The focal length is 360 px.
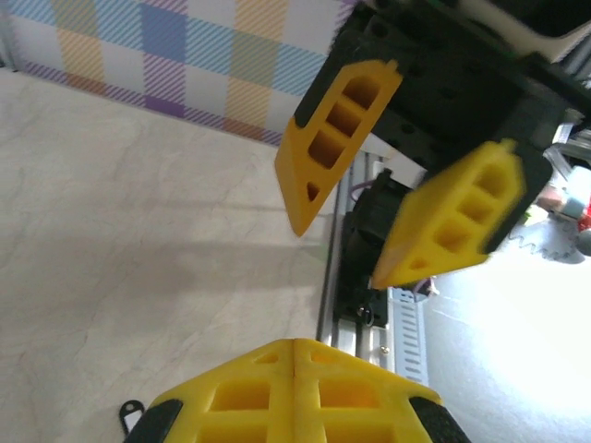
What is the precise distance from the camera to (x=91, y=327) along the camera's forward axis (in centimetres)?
37.9

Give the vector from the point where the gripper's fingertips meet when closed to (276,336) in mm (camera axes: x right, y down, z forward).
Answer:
(-17, 96, 325)

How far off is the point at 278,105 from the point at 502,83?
2.104 feet

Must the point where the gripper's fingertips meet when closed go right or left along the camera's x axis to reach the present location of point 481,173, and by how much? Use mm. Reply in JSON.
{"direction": "right", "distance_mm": 65}

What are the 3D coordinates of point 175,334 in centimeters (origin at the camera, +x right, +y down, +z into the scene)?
(-12.5, 12.2, 39.4)

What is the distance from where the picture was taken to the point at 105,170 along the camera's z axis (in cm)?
55.4

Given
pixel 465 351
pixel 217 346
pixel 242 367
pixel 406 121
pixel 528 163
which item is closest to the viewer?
pixel 242 367

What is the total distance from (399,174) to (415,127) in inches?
20.91

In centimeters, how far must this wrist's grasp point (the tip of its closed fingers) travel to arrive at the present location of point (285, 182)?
6.3

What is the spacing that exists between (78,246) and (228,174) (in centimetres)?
25.5

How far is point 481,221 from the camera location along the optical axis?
0.408 ft

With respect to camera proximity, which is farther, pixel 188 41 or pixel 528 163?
pixel 188 41

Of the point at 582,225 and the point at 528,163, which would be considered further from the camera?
the point at 582,225

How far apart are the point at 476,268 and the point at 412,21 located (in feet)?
1.744

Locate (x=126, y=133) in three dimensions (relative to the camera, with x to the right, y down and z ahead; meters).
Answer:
(-0.286, -0.157, 0.632)

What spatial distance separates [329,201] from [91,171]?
0.376 meters

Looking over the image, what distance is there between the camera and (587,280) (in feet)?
2.006

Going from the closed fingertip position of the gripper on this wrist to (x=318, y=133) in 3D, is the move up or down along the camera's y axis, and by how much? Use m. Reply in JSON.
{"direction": "up", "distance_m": 0.066}

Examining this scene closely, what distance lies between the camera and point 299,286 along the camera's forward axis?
0.476 metres

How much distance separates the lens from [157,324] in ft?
1.303

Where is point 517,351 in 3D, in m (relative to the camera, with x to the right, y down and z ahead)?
(0.300, 0.170, 0.474)

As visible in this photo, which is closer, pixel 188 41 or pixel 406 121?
pixel 406 121

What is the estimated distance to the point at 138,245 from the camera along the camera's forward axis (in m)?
0.468

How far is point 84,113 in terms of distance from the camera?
0.651 metres

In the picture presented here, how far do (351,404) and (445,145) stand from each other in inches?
4.95

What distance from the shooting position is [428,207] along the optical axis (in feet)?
0.447

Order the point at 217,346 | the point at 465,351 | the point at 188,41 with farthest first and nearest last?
1. the point at 188,41
2. the point at 465,351
3. the point at 217,346
